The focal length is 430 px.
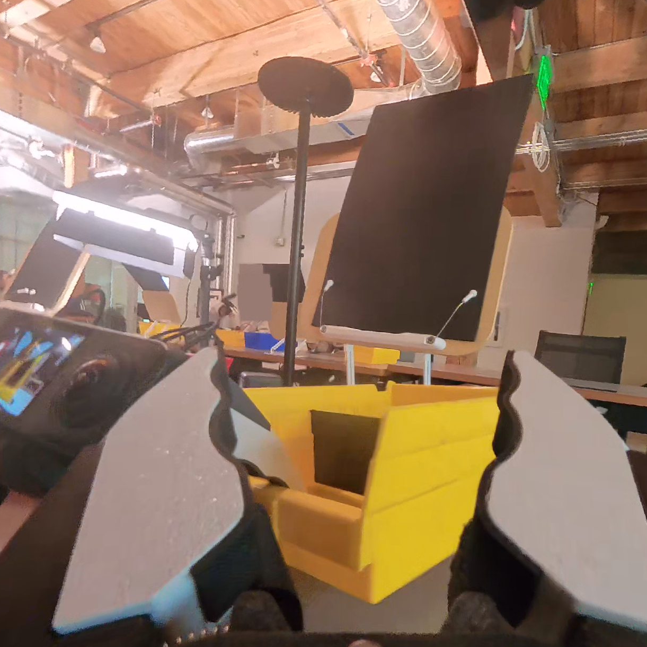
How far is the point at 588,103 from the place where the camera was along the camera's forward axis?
4438 mm

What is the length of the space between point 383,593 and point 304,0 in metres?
4.39

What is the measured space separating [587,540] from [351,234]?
72.3cm

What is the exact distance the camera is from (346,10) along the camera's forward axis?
3.60 m

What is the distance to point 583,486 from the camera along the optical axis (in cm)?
7.1

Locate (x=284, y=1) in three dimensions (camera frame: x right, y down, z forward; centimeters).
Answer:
(-27.1, -250.7, 377.7)

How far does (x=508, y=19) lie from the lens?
8.864 ft

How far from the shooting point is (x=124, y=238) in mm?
992

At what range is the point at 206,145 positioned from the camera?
487.9 centimetres

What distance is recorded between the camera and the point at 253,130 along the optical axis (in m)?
4.40

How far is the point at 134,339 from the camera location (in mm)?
141

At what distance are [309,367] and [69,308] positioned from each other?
1.13 meters

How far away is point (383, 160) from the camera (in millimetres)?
780

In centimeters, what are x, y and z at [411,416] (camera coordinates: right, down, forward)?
(4.6, 4.8, 20.8)

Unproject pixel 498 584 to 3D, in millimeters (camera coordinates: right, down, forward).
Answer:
(29, 44, 64)
